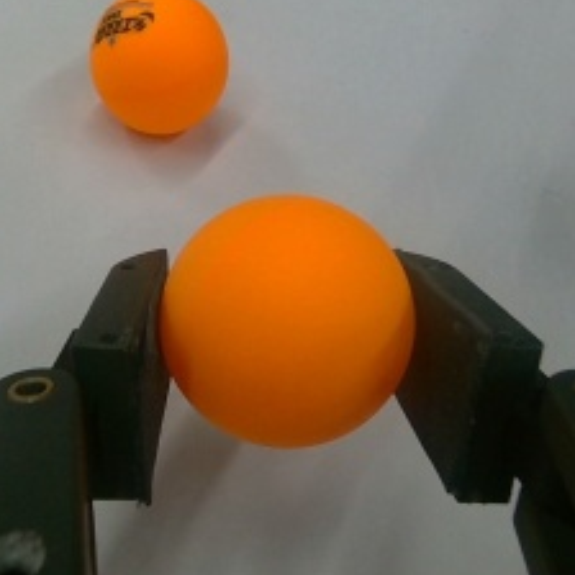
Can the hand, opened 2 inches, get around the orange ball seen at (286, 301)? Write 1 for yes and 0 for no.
1
